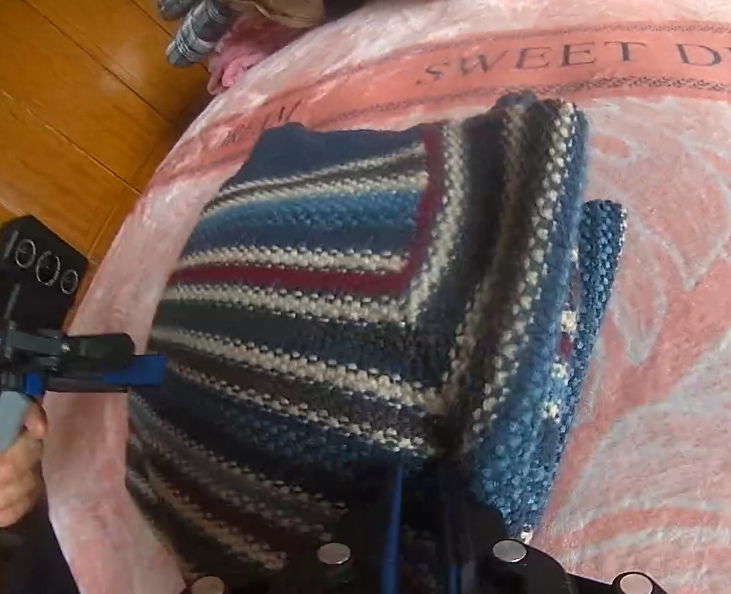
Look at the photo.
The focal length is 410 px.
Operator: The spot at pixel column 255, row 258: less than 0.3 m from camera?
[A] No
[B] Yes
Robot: B
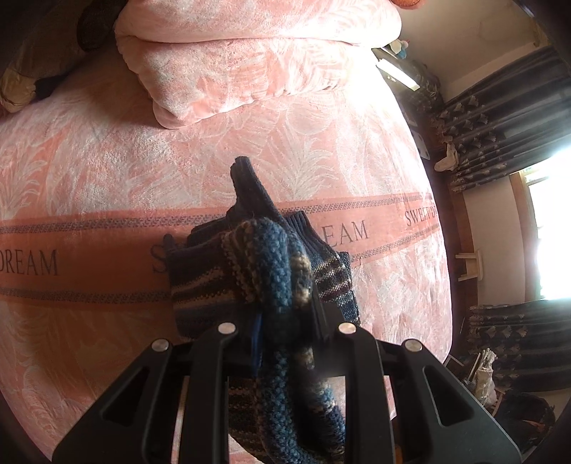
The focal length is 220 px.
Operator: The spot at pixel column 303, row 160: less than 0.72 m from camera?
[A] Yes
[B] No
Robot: A
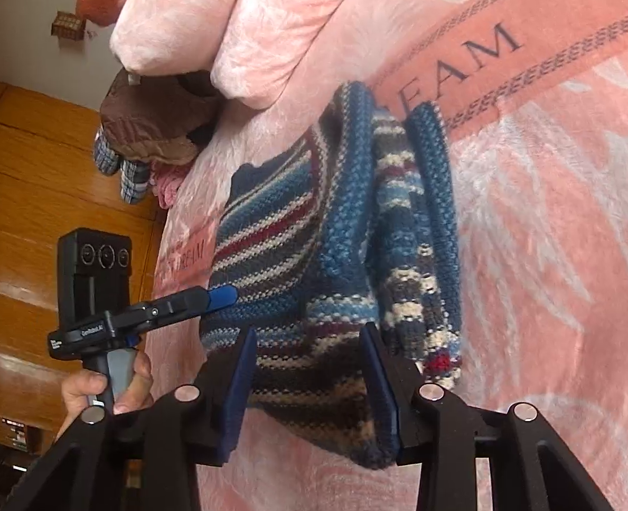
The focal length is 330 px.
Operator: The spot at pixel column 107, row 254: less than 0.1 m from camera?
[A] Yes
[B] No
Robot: B
